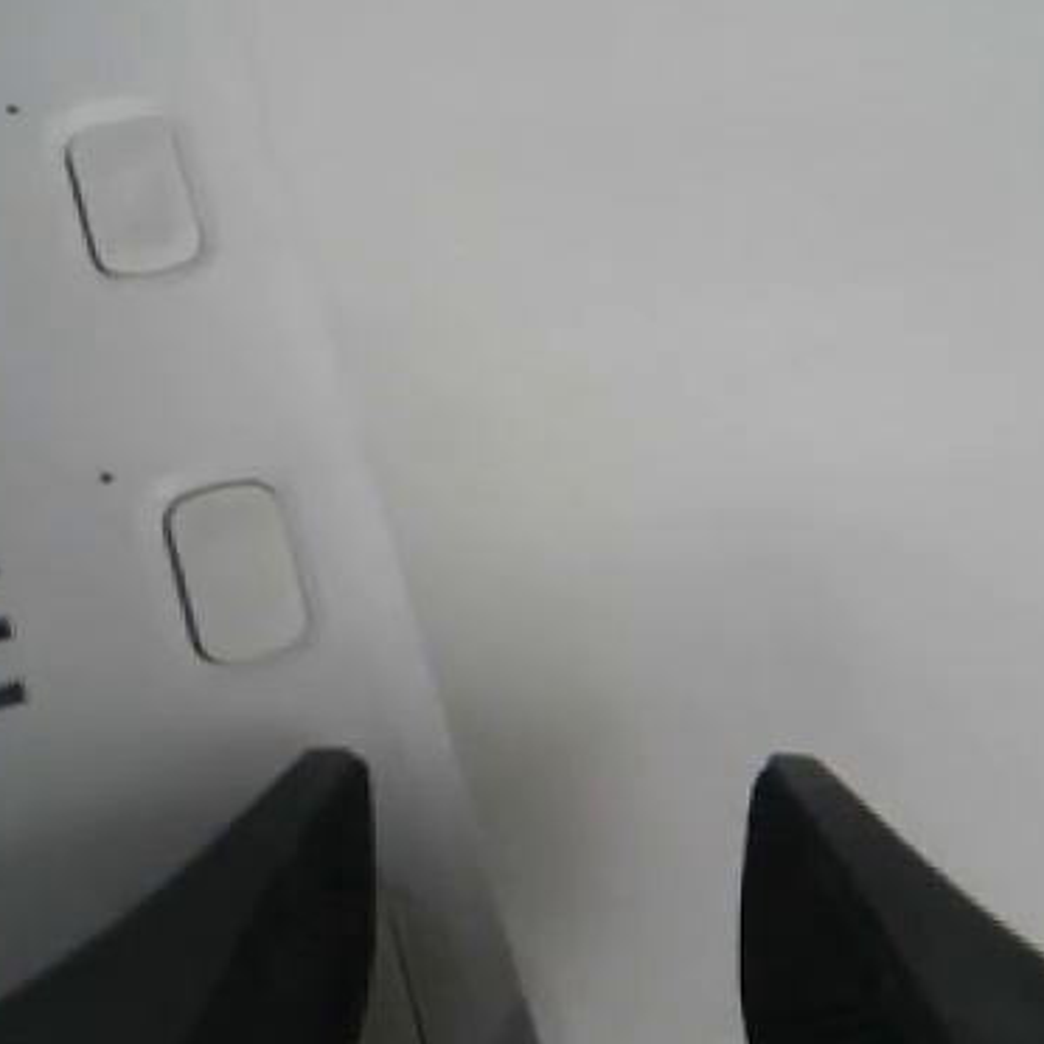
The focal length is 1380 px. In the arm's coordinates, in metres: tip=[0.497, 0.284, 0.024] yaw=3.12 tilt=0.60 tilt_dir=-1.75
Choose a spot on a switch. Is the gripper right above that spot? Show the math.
Switch: at (391, 1003)
Spot straight below the gripper: (511, 913)
Error right in the image ≈ -0.014 m
Error up in the image ≈ -0.007 m
Image right, in the arm's axes = (cos(yaw), sin(yaw)) = (cos(3.12), sin(3.12)) = (-1.000, 0.022)
Image up, in the arm's axes = (-sin(yaw), cos(yaw)) = (-0.022, -1.000)
Move = error right × image right + error up × image up = -0.014 × (-1.000, 0.022) + (-0.007) × (-0.022, -1.000) = (0.014, 0.007) m
Goal = tip + move = (0.497, 0.284) + (0.014, 0.007) = (0.511, 0.291) m
Distance to move = √(0.014² + 0.007²) = 0.016 m
Lined up (within 0.02 m)? 0.016 < 0.02, so yes
